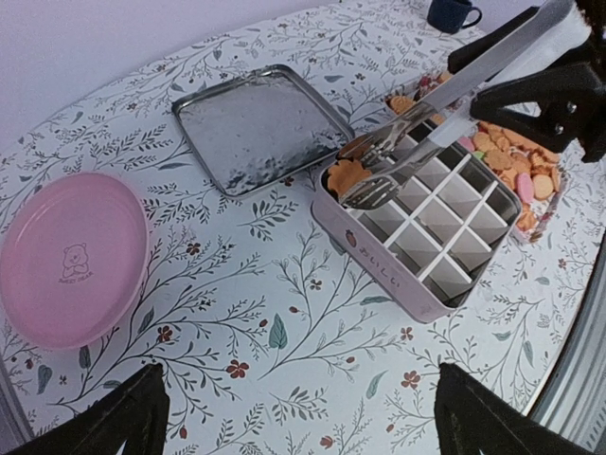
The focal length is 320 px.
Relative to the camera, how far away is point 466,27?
59.7 cm

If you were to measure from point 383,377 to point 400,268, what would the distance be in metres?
0.105

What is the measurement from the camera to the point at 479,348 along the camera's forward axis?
0.290 metres

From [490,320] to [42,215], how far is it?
0.527 m

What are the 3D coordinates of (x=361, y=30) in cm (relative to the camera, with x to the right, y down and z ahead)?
(11.8, -37.2, 54.2)

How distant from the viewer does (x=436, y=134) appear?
0.623 feet

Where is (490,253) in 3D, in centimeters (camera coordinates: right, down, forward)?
(19.3, 3.1, 28.7)

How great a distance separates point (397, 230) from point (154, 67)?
1.442 feet

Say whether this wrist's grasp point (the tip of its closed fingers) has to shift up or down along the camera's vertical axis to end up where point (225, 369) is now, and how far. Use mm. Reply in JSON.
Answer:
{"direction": "down", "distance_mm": 79}

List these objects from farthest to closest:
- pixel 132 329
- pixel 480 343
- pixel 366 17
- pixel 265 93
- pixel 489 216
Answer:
pixel 366 17 > pixel 265 93 > pixel 489 216 > pixel 480 343 > pixel 132 329

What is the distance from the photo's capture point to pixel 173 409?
24.1 cm

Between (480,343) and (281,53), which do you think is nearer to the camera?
(480,343)

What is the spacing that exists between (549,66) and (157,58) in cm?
53.5

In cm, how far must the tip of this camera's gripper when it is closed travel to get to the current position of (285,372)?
19.4

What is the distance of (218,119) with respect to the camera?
390 mm

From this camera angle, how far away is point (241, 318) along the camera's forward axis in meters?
0.287

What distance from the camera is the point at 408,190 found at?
1.089ft

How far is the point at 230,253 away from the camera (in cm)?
31.6

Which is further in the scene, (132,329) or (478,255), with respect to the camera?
(478,255)

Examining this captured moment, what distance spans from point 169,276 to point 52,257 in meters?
0.147

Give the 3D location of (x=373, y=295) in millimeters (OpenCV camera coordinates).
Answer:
(73, 71, 309)

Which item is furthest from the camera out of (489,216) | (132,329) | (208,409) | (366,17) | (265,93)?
(366,17)

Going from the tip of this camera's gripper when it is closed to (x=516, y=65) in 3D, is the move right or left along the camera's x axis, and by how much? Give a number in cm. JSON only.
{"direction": "right", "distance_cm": 12.4}

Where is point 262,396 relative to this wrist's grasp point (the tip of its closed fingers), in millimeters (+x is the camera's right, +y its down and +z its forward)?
(-33, 101, 163)

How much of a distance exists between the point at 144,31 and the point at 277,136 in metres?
0.290

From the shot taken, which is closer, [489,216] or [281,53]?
[489,216]

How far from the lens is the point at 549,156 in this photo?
405 mm
